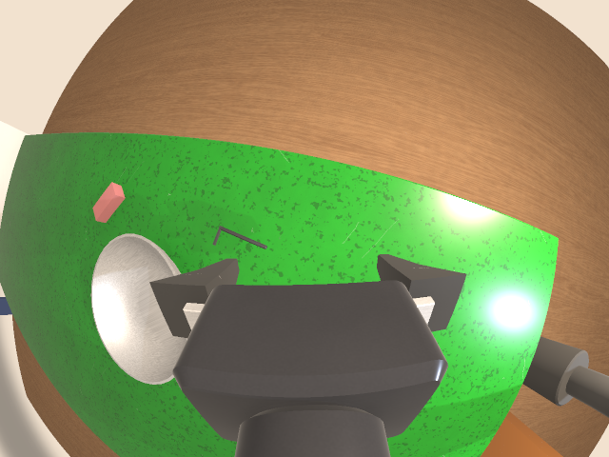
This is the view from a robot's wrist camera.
Q: how far away is the bowl at 134,308 from the camera in this shot
I need it in centimetres. Tell me briefly.
A: Its depth is about 23.9cm.
Q: I'd like the distance from the camera to the block at 108,203. I need it in centimetres. Tell me briefly.
A: That's 25.0cm.
Q: Find how much deeper the spot at 393,98 is than the hex key at 239,236 in this image. I need it in centimetres. Tell me briefly.
A: The gap is 93.1cm.
Q: So how far away from us is the spot at 224,136 in this picture (centimetres)? Tell me briefly.
A: Roughly 126.5cm from the viewpoint.
Q: Is it the spot at 409,109 or the spot at 163,208 that's farther from the camera? Tell me briefly.
A: The spot at 409,109 is further.
